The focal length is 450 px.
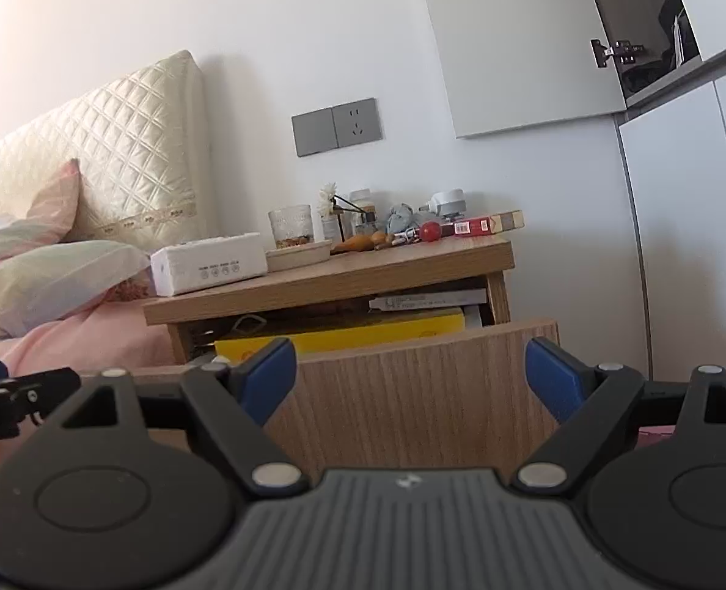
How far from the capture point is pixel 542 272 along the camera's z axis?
0.823m

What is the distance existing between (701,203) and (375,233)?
1.708ft

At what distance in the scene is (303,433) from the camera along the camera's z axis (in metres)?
0.249

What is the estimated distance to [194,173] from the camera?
0.811 m

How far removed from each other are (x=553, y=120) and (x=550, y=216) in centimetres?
18.5

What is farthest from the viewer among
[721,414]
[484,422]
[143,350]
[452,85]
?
[452,85]

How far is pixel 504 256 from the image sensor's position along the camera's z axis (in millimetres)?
383

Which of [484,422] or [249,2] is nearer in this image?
[484,422]

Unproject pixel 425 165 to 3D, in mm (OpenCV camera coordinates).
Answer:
(116, -242, 825)

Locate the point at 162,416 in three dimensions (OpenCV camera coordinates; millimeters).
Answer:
(-42, 26, 86)

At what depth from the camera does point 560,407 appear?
10.4cm

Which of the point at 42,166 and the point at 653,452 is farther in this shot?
the point at 42,166

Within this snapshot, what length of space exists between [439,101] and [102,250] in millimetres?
650

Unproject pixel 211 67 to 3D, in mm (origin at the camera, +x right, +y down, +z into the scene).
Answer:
(-342, -480, 862)

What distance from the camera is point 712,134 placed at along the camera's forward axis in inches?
16.98

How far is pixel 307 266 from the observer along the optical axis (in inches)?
25.41

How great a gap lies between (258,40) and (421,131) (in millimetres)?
406

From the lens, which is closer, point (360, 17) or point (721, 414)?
point (721, 414)

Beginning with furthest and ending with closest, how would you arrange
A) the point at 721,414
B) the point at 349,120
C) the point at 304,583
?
the point at 349,120
the point at 721,414
the point at 304,583

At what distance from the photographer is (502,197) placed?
2.659ft

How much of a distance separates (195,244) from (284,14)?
596 millimetres

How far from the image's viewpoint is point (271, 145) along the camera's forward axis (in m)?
0.870

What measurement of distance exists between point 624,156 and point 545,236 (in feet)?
0.756
